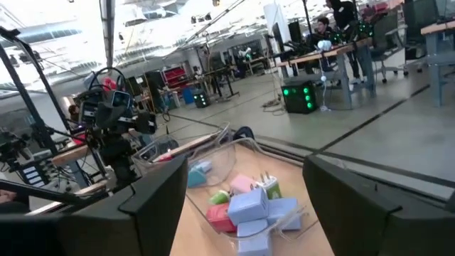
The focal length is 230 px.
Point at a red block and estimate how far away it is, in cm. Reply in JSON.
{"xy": [218, 219], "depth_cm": 37.9}
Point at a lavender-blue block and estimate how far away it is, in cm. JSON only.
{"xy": [249, 205], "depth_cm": 34.2}
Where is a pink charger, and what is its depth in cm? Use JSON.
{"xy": [242, 182], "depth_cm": 43.7}
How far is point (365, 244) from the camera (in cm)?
6.7
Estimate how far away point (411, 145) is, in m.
1.936
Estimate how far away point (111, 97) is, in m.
0.573
